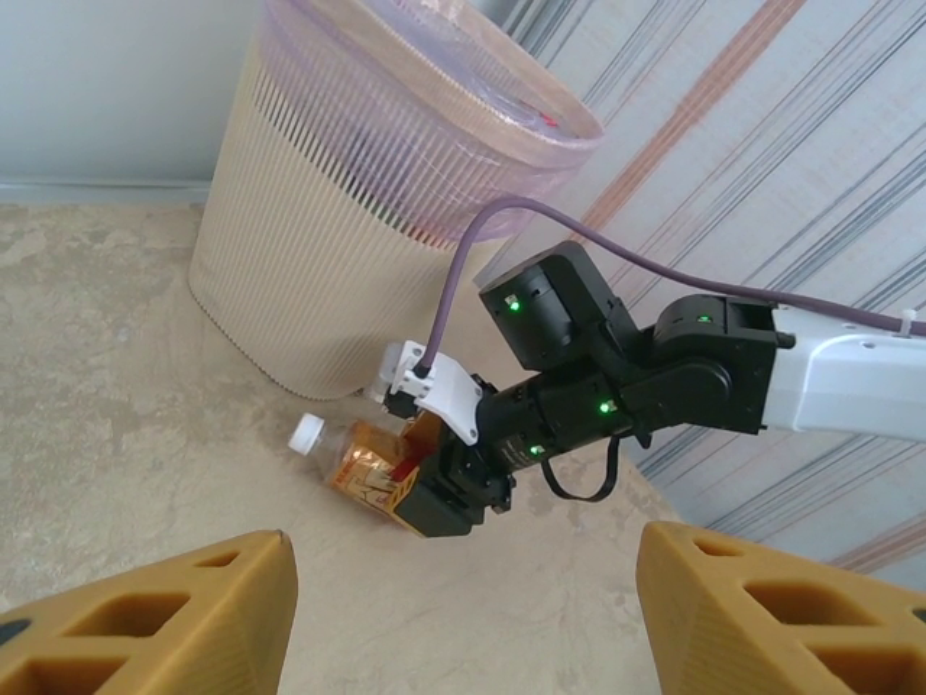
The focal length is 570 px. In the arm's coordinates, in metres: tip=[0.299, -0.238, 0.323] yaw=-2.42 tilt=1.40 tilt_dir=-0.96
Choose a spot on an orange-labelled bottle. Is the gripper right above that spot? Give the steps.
Orange-labelled bottle: pixel (365, 466)
Where the gripper would land: below the image
Error right in the image: about 0.071 m
Error up in the image: about 0.228 m
Image right, in the arm's axes = (cos(yaw), sin(yaw)) = (cos(-2.42), sin(-2.42)) = (-0.751, -0.661)
Image up, in the arm's axes = (-sin(yaw), cos(yaw)) = (0.661, -0.751)
Move = error right * image right + error up * image up = 0.071 * (-0.751, -0.661) + 0.228 * (0.661, -0.751) = (0.097, -0.218) m
New position = tip + move = (0.299, -0.238) + (0.097, -0.218) = (0.396, -0.456) m
Length of the move = sqrt(0.097^2 + (-0.218)^2) = 0.239 m
Lined up (within 0.02 m)? 0.239 >= 0.02, so no
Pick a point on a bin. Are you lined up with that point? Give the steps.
Bin: pixel (304, 246)
Where the gripper would land: below the image
Error right in the image: about -0.038 m
Error up in the image: about 0.319 m
Image right, in the arm's axes = (cos(yaw), sin(yaw)) = (cos(-2.42), sin(-2.42)) = (-0.751, -0.661)
Image up, in the arm's axes = (-sin(yaw), cos(yaw)) = (0.661, -0.751)
Move = error right * image right + error up * image up = -0.038 * (-0.751, -0.661) + 0.319 * (0.661, -0.751) = (0.239, -0.214) m
New position = tip + move = (0.299, -0.238) + (0.239, -0.214) = (0.538, -0.452) m
Length of the move = sqrt(0.239^2 + (-0.214)^2) = 0.321 m
Lined up (within 0.02 m)? 0.321 >= 0.02, so no
